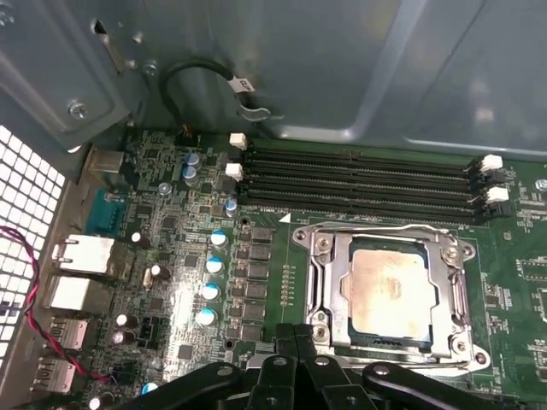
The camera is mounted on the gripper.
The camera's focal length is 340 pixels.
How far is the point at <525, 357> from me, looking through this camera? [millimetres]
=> That's 170 mm.
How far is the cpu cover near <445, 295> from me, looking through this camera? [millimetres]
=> That's 174 mm.
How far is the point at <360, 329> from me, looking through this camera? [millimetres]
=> That's 166 mm.
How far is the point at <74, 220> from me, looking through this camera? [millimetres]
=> That's 169 mm.
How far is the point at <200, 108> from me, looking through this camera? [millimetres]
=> That's 195 mm.
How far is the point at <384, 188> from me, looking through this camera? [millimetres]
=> That's 201 mm.
